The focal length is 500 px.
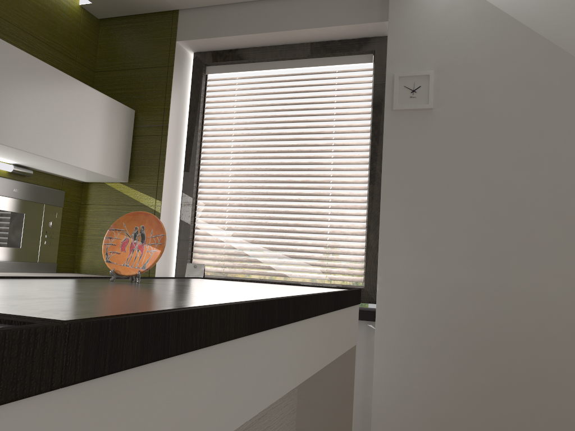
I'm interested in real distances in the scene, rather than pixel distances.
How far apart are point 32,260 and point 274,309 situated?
2.19 metres

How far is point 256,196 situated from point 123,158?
9.78 meters

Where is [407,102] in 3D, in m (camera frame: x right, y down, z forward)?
(0.57, -0.53, 2.34)

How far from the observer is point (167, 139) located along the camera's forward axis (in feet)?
9.41

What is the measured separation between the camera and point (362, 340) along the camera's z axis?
2395 mm

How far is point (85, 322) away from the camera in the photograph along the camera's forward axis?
44 cm

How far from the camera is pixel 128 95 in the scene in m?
2.99

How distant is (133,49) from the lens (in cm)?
302

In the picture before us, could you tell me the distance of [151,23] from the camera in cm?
300

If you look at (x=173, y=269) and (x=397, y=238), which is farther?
(x=173, y=269)

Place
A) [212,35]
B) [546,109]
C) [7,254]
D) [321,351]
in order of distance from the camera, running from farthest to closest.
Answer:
[212,35] > [7,254] > [546,109] > [321,351]

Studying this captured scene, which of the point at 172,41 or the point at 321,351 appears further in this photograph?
the point at 172,41

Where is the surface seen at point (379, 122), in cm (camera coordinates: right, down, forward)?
(49, -50, 266)

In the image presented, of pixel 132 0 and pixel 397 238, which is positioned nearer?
pixel 397 238

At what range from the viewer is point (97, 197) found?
9.74 feet

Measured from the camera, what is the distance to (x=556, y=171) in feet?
6.96

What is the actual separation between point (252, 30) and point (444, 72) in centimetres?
110

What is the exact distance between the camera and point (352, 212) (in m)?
2.69

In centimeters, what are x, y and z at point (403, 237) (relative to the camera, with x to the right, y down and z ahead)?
(53, 10, 228)

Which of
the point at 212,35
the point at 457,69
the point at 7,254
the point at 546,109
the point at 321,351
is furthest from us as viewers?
the point at 212,35

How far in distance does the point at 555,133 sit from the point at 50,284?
2043 millimetres

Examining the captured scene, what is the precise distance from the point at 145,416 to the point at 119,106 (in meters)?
2.54

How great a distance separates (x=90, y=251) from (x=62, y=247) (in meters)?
0.15
